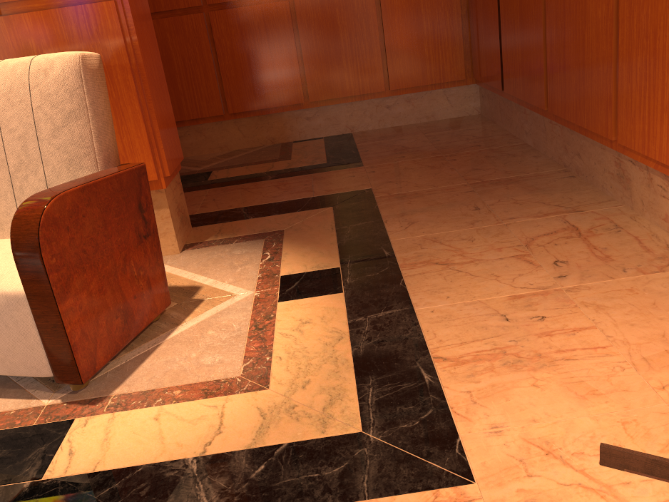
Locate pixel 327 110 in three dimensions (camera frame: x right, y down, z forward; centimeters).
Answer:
(-6, -110, 491)

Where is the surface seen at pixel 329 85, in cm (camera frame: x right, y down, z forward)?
(-4, -127, 480)

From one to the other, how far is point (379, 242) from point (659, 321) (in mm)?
1199

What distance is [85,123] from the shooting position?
2.09 metres

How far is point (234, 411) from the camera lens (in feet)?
5.70

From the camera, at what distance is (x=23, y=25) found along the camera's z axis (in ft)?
8.30

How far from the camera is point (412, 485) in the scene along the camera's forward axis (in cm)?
139

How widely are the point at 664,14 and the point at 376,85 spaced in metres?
2.87

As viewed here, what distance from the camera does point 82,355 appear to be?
190 cm

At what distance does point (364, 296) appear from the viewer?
227cm

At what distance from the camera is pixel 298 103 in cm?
486

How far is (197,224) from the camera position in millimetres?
3326

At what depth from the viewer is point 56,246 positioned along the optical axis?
180cm

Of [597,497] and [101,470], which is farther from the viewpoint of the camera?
[101,470]

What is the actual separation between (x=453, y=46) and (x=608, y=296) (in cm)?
319

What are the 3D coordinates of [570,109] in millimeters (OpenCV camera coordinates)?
(1146, -688, 3030)

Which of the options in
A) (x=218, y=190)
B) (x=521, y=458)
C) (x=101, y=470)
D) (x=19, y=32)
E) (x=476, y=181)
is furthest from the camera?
(x=218, y=190)

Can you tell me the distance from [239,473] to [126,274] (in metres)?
0.87

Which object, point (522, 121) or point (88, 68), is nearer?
point (88, 68)

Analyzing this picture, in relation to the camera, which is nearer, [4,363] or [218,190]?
[4,363]

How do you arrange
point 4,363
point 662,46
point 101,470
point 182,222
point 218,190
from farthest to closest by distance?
point 218,190
point 182,222
point 662,46
point 4,363
point 101,470

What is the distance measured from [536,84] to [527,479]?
8.57ft

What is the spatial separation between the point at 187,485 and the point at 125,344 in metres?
0.73
